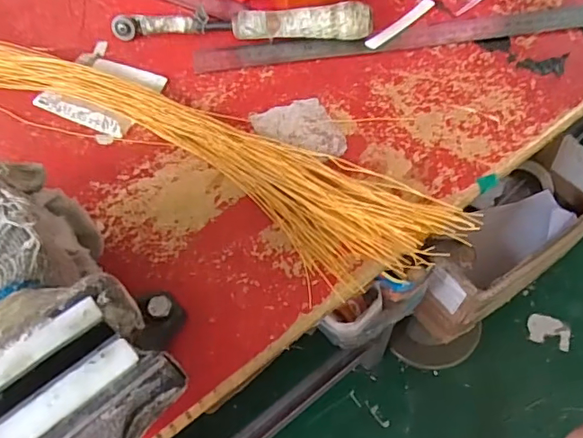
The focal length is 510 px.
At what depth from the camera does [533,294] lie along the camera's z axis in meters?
1.14

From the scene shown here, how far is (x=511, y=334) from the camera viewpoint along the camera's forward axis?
1.10 m

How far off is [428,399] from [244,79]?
83.0cm

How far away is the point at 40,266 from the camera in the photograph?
0.22m

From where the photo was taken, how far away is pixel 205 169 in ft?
1.27

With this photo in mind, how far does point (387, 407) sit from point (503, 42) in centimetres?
78.5

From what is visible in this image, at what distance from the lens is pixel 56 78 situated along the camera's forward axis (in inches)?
17.30

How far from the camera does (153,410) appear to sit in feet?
0.59

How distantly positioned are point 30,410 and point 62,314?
0.04 metres

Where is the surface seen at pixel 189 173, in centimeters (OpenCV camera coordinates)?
(-7.5, -3.4, 38.8)

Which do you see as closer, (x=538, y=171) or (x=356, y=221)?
(x=356, y=221)

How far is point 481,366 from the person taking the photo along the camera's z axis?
1055 millimetres

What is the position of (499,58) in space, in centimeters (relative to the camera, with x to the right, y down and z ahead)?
(17.9, -13.7, 44.5)

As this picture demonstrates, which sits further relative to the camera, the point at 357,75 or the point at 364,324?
the point at 364,324

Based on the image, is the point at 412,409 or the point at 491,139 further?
the point at 412,409

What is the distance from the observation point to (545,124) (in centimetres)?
40.0

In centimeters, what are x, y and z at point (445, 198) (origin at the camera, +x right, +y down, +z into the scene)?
(11.0, -1.4, 36.5)

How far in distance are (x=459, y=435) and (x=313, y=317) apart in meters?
0.83

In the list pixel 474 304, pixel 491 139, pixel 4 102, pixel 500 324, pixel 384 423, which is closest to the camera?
pixel 491 139

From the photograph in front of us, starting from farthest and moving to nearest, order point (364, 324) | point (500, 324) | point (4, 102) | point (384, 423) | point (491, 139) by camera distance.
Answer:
point (500, 324), point (384, 423), point (364, 324), point (4, 102), point (491, 139)

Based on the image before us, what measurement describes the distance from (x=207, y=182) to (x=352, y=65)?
16.7cm

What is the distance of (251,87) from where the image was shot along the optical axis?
43.8 centimetres

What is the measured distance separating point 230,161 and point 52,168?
0.14 meters
